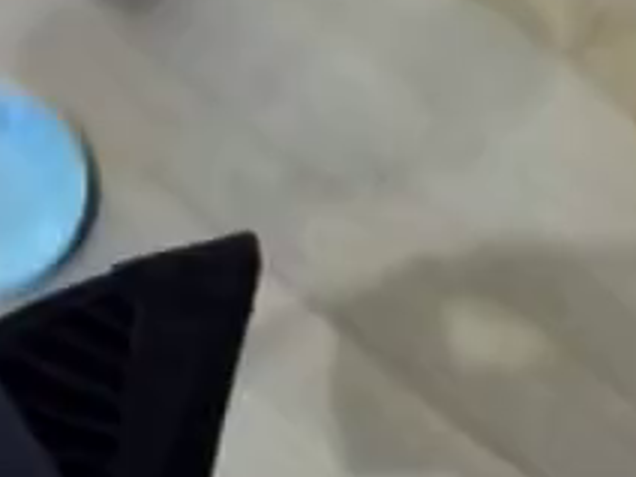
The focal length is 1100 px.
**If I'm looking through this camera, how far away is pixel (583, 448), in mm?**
414 mm.

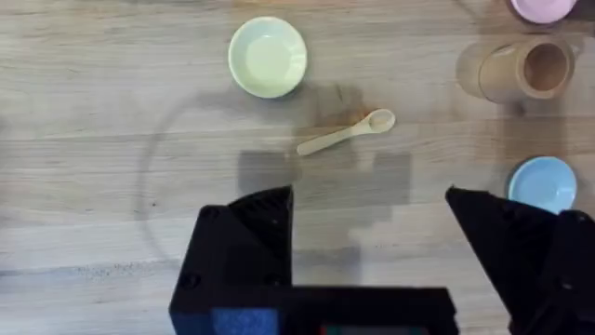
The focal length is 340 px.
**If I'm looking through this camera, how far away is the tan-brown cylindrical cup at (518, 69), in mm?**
318 mm.

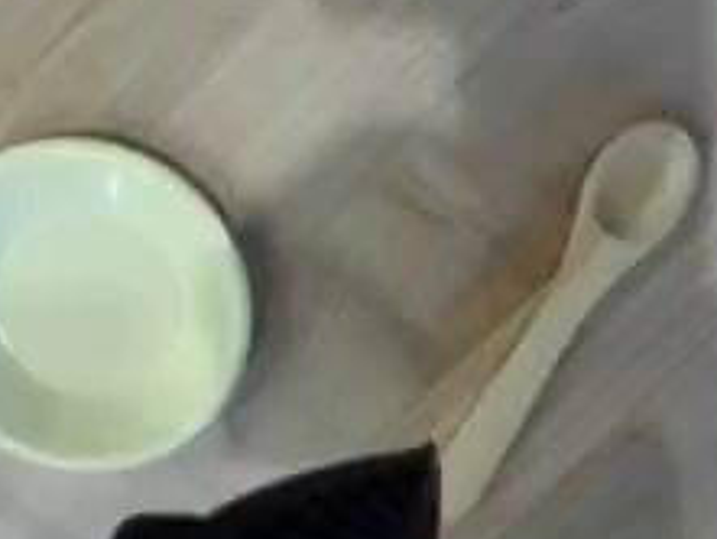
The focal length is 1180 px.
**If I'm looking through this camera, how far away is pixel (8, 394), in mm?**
294 mm.

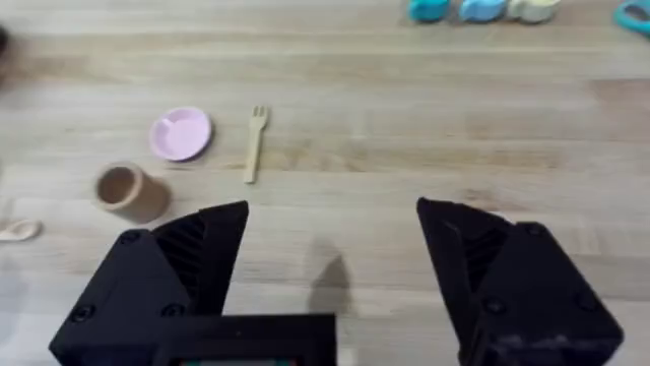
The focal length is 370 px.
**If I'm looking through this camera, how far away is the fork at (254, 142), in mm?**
477 mm.

